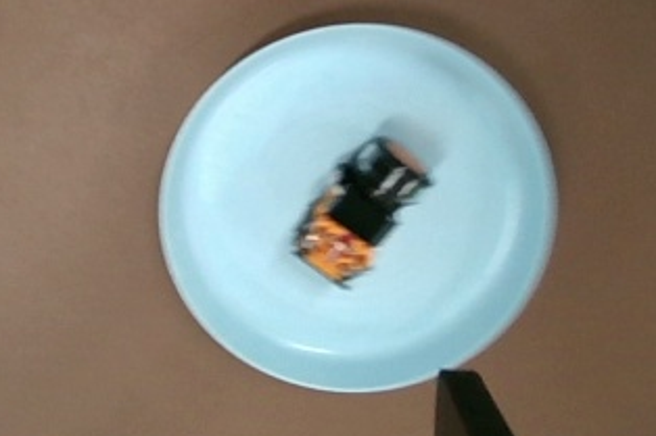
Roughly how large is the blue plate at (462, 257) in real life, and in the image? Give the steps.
Real span ≈ 18.7 cm
Edge pixels: (159, 208), (554, 208)
Span in the image = 554 − 159 = 395 px
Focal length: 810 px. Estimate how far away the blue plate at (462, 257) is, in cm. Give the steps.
Depth = focal length × real span / span in the image = 810 × 18.7 / 395 = 38.3 cm
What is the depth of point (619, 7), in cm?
37.7
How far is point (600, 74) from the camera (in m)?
0.384
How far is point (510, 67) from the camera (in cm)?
38.5
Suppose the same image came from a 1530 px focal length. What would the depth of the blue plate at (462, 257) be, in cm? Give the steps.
Depth = focal length × real span / span in the image = 1530 × 18.7 / 395 = 72.4 cm
